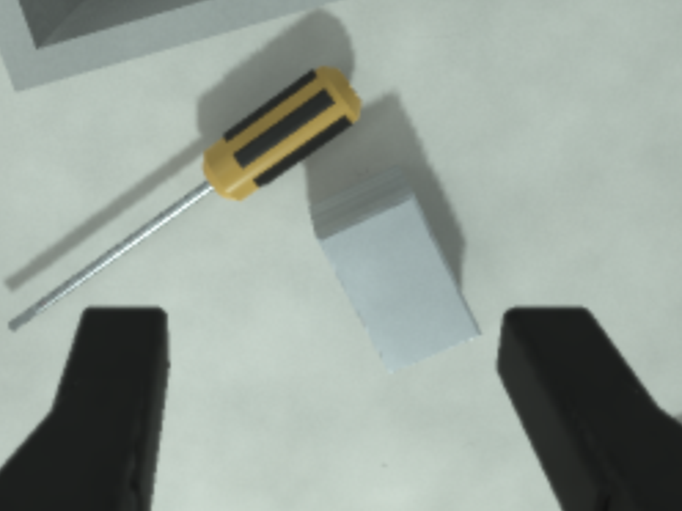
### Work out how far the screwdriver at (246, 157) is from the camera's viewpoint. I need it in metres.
Approximately 0.210 m.

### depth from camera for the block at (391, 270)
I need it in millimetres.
Approximately 224 mm.

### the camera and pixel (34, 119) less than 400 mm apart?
Yes.

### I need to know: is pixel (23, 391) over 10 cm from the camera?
Yes.

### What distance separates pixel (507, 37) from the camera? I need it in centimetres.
Approximately 22.3 cm.

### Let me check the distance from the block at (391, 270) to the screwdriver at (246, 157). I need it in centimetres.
Approximately 4.8 cm.

